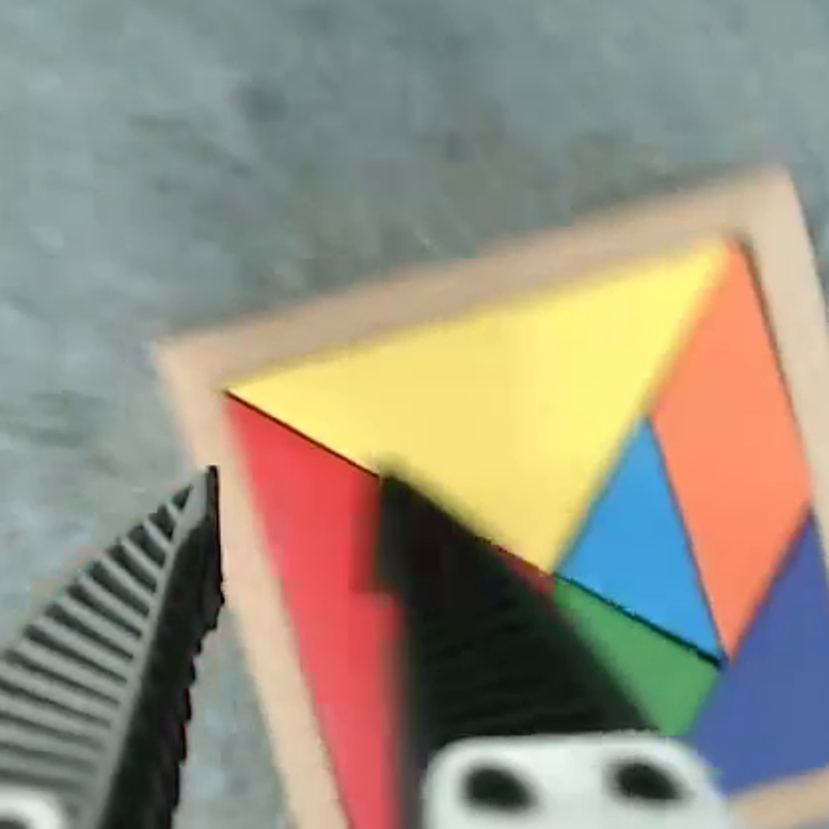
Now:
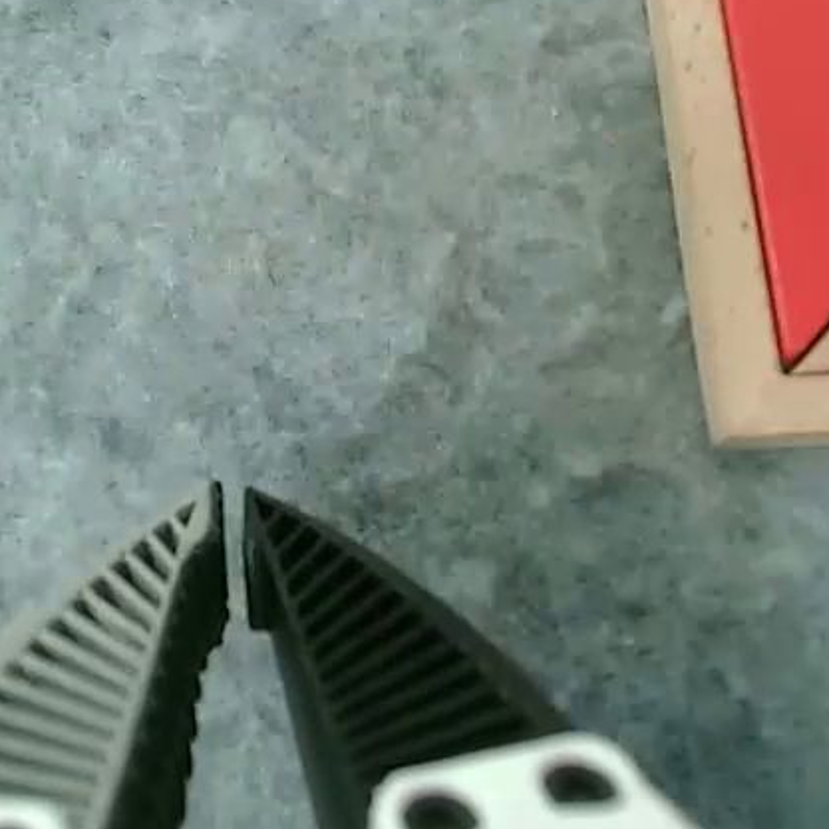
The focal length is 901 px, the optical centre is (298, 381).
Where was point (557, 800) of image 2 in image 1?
on the gripper
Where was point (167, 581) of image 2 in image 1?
on the gripper
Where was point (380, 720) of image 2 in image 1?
on the gripper
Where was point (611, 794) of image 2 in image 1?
on the gripper
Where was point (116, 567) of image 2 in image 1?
on the gripper
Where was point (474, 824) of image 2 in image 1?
on the gripper
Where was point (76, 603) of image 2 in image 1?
on the gripper
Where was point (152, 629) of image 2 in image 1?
on the gripper
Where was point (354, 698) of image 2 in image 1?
on the gripper
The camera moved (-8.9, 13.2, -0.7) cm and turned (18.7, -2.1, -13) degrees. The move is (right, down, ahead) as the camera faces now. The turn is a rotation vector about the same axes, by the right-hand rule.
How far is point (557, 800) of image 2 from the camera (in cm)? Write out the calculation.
In image 1: it moves with the camera, so can't triangulate
Depth: about 7.4 cm
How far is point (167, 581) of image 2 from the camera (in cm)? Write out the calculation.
In image 1: it moves with the camera, so can't triangulate
Depth: about 10.4 cm
